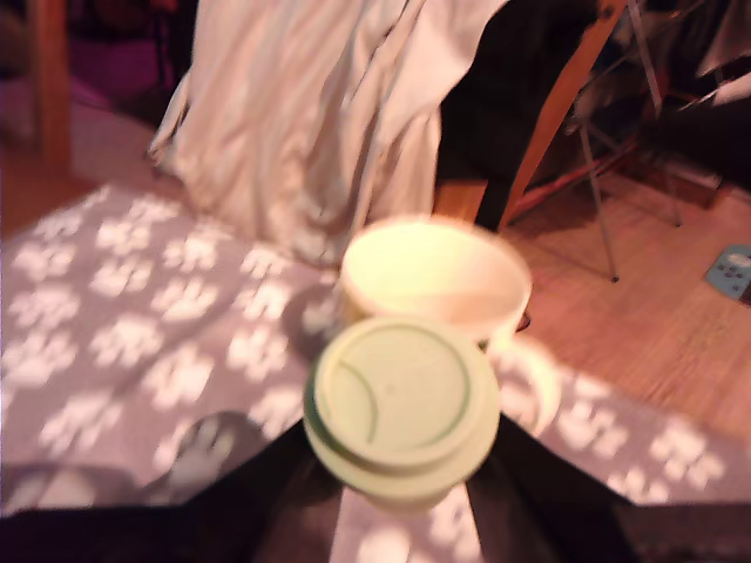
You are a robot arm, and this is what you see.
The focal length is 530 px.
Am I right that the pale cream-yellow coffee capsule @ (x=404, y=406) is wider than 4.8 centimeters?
no

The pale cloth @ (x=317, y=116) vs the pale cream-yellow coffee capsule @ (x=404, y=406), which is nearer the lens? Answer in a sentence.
When the pale cloth @ (x=317, y=116) and the pale cream-yellow coffee capsule @ (x=404, y=406) are compared by distance to the camera, the closer is the pale cream-yellow coffee capsule.

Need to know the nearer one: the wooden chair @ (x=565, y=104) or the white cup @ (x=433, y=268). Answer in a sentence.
Between the wooden chair @ (x=565, y=104) and the white cup @ (x=433, y=268), the lens is nearest to the white cup.

